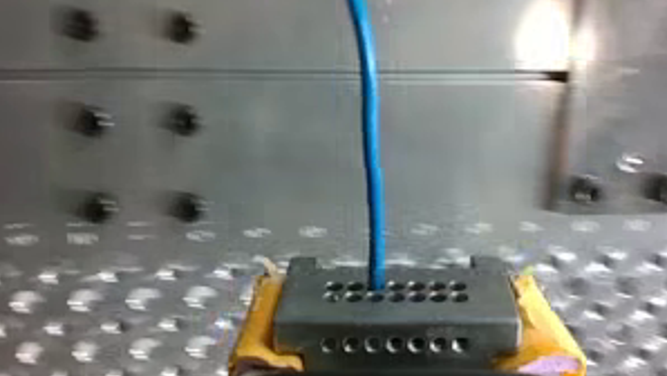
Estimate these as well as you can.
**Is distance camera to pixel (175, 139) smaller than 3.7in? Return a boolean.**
false

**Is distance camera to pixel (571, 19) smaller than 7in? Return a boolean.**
false

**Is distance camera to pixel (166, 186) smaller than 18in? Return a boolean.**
true

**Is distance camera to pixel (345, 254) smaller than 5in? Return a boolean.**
false

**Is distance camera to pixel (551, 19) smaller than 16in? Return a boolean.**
true

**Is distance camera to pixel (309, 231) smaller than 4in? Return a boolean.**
false

